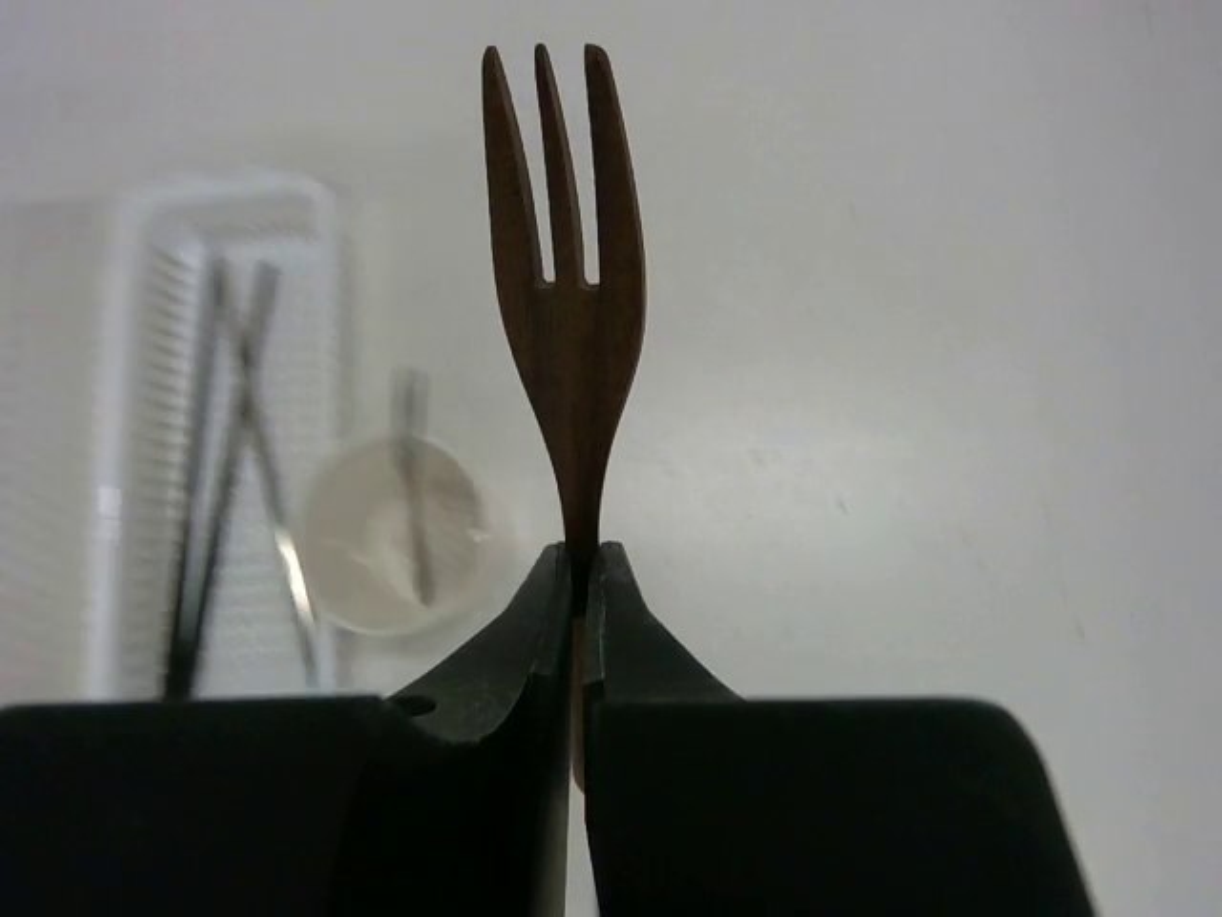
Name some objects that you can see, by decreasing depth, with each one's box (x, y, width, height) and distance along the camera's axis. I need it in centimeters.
metal utensil: [391, 369, 44, 237], 37.4 cm
white plastic basket: [82, 172, 264, 525], 37.1 cm
white cup: [294, 437, 216, 199], 33.6 cm

